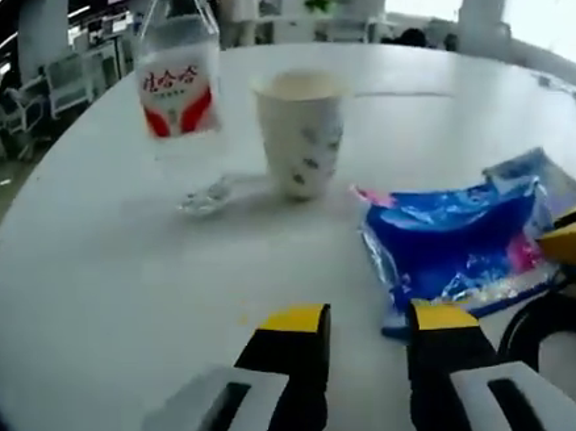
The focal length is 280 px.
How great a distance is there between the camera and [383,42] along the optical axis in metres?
2.237

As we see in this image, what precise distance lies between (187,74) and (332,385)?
17.2cm

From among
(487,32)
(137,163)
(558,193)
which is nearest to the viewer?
(558,193)

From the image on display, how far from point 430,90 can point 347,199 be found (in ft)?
1.225

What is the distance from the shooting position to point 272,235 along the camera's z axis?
183mm

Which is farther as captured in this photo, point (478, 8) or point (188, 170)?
point (478, 8)

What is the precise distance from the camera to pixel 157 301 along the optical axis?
148mm

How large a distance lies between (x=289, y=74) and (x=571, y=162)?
1.276ft

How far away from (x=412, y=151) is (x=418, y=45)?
8.175 feet

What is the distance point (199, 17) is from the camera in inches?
4.92

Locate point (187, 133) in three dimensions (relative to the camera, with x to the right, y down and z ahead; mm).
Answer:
(-63, -46, 156)

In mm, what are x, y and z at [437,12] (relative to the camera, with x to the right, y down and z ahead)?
(1649, -2453, 2338)

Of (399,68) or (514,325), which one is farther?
(399,68)

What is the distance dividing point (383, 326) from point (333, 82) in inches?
6.54

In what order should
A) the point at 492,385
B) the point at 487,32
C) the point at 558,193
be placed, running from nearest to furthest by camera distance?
the point at 492,385 < the point at 558,193 < the point at 487,32

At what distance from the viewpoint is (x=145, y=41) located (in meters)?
0.121

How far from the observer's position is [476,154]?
24.8 centimetres

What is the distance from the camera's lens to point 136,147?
0.295 metres

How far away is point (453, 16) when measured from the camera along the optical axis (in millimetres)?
2137

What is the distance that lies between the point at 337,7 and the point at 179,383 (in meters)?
3.612

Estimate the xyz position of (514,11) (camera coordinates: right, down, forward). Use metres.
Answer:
(1.934, -1.870, 1.372)

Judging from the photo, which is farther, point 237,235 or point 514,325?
point 237,235

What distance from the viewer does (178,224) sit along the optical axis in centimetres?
19.6
